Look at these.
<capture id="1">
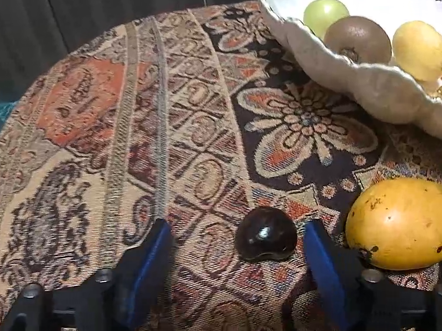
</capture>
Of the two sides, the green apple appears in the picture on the right.
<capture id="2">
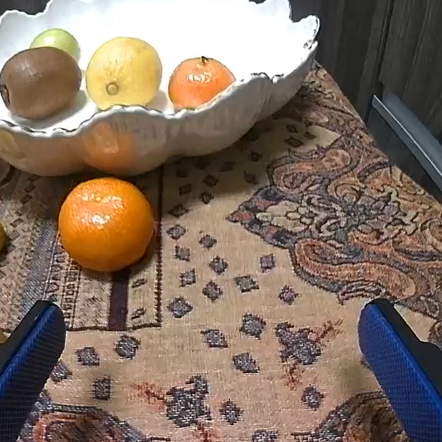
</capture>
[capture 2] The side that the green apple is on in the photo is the left.
